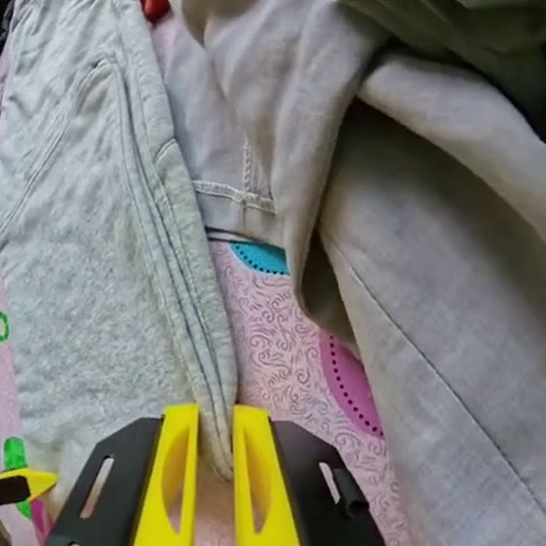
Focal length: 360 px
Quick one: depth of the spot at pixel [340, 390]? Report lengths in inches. 6.1 in.
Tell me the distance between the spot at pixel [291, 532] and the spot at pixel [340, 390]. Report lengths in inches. 3.7 in.
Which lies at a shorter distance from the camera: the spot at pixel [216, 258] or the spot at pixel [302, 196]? The spot at pixel [302, 196].
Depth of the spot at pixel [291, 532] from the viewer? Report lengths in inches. 2.5 in.
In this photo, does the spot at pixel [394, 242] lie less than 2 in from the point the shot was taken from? No.
